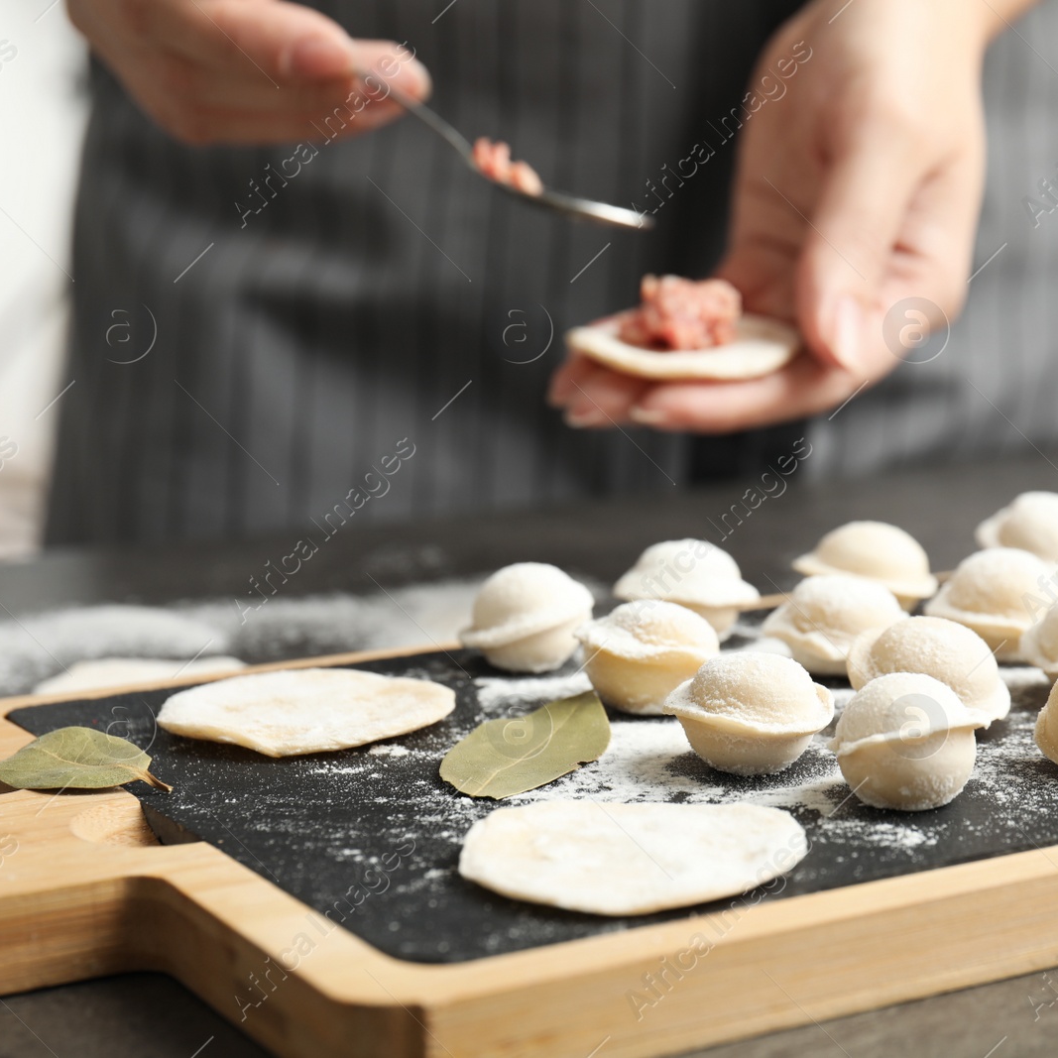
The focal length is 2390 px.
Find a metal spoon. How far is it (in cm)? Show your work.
Pixel: (545, 195)
Opposite edges: (361, 74), (644, 230)
Apparent span = √((644 - 361)² + (230 - 74)²) = 323 px
Physical span ≈ 9.5 cm
Distance = focal length × physical span / apparent span = 2390 × 9.5 / 323 = 70.3 cm
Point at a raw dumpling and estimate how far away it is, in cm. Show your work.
Pixel: (628, 852)
Opposite edges: (460, 859), (805, 849)
Apparent span = √((805 - 460)² + (859 - 849)²) = 345 px
Physical span ≈ 6.7 cm
Distance = focal length × physical span / apparent span = 2390 × 6.7 / 345 = 46.4 cm
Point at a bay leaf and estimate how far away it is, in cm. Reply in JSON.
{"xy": [75, 762], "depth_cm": 50.8}
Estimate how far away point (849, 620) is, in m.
0.56
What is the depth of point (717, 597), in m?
0.59
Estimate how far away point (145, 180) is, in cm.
83.2
